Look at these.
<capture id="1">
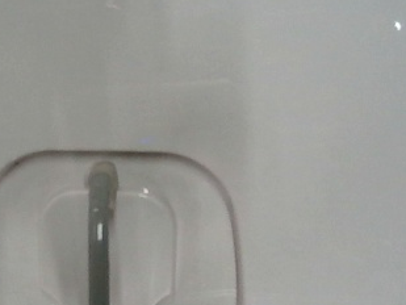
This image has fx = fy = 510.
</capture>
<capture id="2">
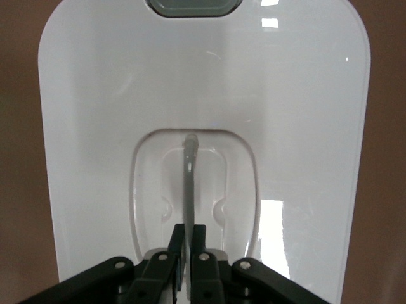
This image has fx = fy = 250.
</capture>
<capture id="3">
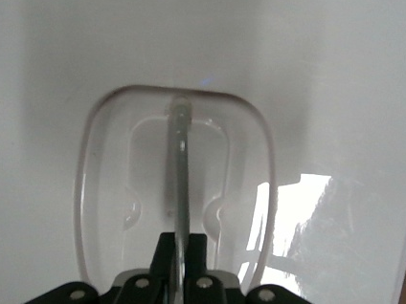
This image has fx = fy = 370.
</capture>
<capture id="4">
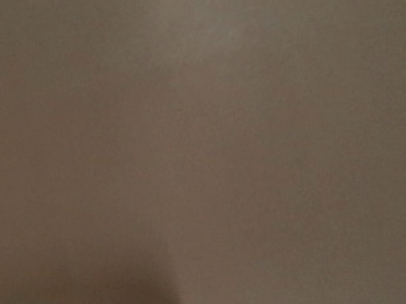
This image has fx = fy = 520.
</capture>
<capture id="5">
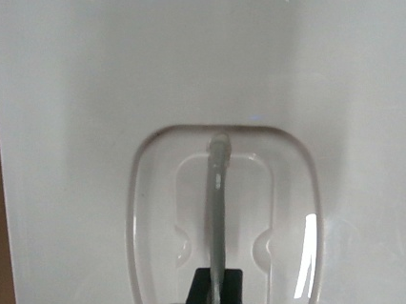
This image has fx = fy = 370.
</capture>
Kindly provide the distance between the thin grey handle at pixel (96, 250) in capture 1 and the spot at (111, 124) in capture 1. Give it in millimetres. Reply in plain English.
Just about 44 millimeters.
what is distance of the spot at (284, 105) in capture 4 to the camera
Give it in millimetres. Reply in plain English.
Approximately 488 millimeters.
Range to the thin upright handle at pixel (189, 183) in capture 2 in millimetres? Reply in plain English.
174 millimeters.
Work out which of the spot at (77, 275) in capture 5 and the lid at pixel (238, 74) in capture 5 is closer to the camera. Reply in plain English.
Should be the lid at pixel (238, 74) in capture 5.
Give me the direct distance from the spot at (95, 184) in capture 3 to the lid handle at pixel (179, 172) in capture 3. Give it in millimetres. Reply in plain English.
Roughly 43 millimeters in a straight line.
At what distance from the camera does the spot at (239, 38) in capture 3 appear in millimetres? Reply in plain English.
I'd say 157 millimeters.
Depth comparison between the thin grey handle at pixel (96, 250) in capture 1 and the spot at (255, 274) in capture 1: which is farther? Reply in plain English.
The spot at (255, 274) in capture 1 is further.
